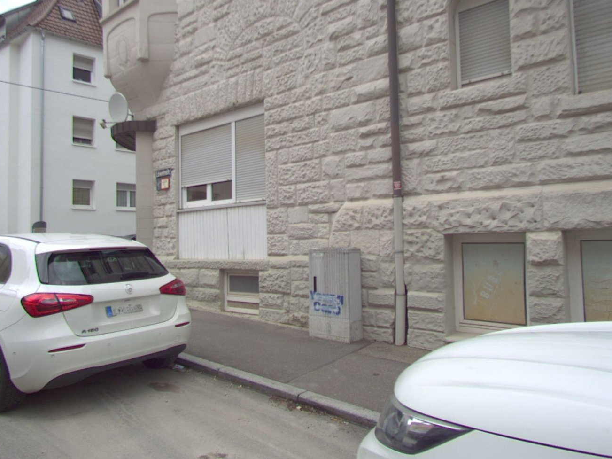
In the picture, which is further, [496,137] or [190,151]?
[190,151]

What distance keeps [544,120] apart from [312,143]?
2844 millimetres

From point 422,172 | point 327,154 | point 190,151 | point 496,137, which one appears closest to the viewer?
point 496,137

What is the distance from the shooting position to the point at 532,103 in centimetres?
477

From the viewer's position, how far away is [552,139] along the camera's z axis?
4.69m

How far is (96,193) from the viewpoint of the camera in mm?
20668

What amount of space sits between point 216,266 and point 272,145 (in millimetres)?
2131

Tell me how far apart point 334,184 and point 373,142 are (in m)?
0.76

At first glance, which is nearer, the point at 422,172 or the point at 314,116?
the point at 422,172

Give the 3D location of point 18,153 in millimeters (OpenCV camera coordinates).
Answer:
(-12802, -3284, 20056)

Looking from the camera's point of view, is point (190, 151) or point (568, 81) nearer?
point (568, 81)

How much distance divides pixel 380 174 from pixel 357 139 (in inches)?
22.9

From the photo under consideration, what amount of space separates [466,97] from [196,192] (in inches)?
209

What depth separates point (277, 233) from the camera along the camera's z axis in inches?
269

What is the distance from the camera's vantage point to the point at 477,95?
503 cm

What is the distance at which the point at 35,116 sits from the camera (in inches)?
745

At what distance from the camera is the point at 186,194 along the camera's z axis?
842 cm

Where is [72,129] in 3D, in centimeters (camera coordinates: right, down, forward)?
(-1036, -430, 2014)

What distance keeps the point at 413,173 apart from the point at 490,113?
39.9 inches

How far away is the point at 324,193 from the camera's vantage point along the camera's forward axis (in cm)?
632

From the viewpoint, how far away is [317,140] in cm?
640

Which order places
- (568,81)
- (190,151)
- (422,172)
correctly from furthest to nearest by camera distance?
(190,151)
(422,172)
(568,81)

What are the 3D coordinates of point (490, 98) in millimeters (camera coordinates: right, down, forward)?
(1928, -1340, 5006)
